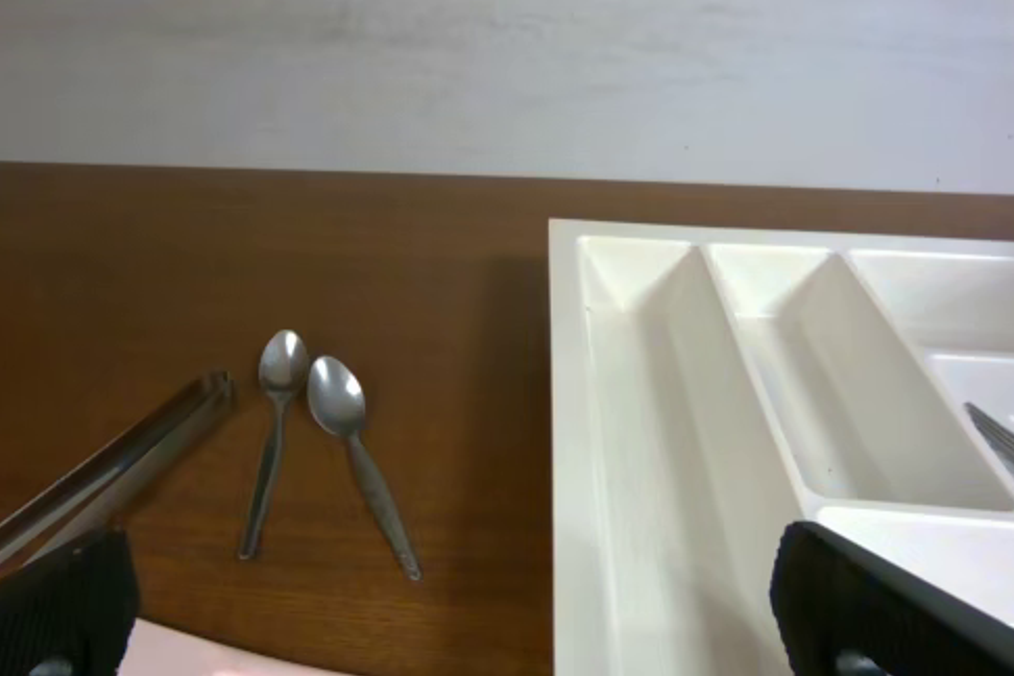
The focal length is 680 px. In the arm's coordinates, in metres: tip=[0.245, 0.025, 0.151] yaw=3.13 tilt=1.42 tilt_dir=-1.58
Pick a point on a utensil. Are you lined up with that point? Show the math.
Utensil: pixel (334, 384)
Going straight down, the gripper lands: below the picture
Error right in the picture ~ -0.062 m
Error up in the picture ~ 0.208 m
Picture right, in the arm's axes = (cos(yaw), sin(yaw)) = (cos(3.13), sin(3.13)) = (-1.000, 0.012)
Picture up, in the arm's axes = (-sin(yaw), cos(yaw)) = (-0.012, -1.000)
Move = error right * picture right + error up * picture up = -0.062 * (-1.000, 0.012) + 0.208 * (-0.012, -1.000) = (0.060, -0.209) m
Target = tip + move = (0.245, 0.025) + (0.060, -0.209) = (0.305, -0.184) m
Length of the move = sqrt(0.060**2 + (-0.209)**2) = 0.217 m
Lined up (within 0.02 m)? 0.217 >= 0.02, so no
